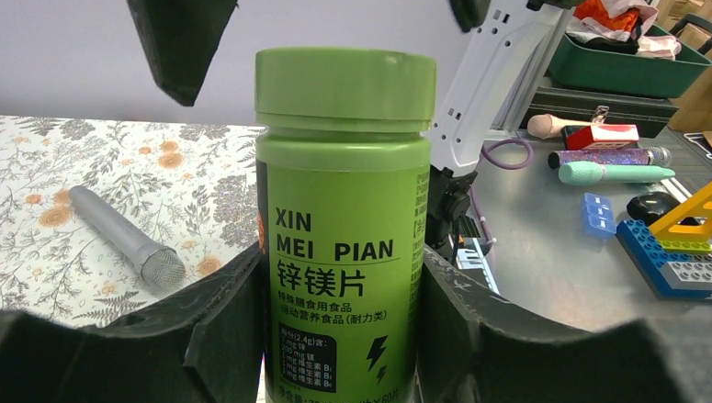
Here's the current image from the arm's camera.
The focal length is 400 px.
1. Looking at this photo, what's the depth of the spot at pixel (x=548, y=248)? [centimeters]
Approximately 61.3 centimeters
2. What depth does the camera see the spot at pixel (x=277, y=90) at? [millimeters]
Approximately 91 millimeters
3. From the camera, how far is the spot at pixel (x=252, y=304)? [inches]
Approximately 4.4 inches
